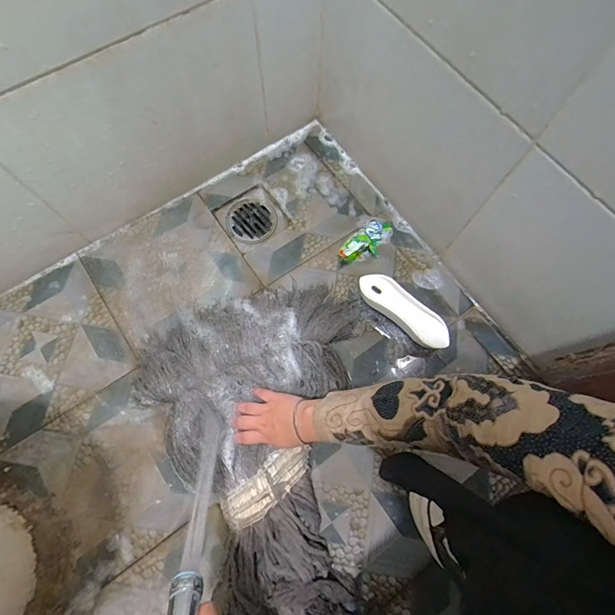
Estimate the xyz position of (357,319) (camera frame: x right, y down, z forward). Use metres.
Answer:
(0.089, 0.022, 0.635)

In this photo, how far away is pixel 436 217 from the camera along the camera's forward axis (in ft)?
2.015

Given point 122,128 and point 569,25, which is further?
point 122,128

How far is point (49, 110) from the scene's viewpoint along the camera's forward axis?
0.446m

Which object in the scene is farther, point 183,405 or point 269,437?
point 183,405

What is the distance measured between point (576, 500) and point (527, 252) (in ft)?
1.168

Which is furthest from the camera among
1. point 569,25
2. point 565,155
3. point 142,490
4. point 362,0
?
point 142,490

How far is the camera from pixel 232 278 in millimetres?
661

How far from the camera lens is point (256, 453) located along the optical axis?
0.536m

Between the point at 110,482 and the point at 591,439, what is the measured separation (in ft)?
1.995

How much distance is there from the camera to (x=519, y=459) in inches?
10.41

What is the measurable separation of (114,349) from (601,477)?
2.114ft

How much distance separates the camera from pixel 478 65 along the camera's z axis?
1.338ft

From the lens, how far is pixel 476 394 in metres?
0.323

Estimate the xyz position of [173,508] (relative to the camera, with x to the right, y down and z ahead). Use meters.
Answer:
(-0.203, 0.304, 0.537)

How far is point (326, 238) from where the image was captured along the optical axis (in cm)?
68.8

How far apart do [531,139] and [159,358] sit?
1.972ft

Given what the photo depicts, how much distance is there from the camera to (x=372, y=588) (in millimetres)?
504

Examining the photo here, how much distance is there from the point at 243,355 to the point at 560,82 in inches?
20.41

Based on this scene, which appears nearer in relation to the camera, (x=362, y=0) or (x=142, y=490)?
(x=362, y=0)

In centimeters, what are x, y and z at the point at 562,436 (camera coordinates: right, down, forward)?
(17.1, 8.7, 23.8)

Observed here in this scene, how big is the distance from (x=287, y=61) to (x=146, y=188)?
12.73 inches

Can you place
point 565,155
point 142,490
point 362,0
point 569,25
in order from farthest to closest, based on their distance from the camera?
1. point 142,490
2. point 362,0
3. point 565,155
4. point 569,25
